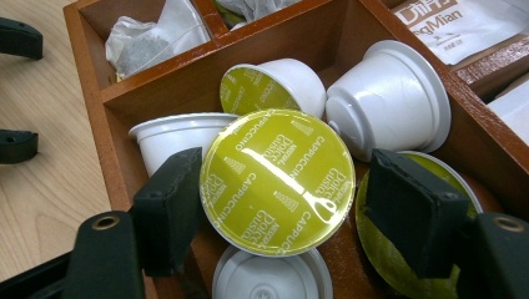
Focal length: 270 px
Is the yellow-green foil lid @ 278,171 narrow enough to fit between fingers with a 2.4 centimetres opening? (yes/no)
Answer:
no
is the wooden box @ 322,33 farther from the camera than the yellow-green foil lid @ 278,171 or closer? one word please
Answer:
farther
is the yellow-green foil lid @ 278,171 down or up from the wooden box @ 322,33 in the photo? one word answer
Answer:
down
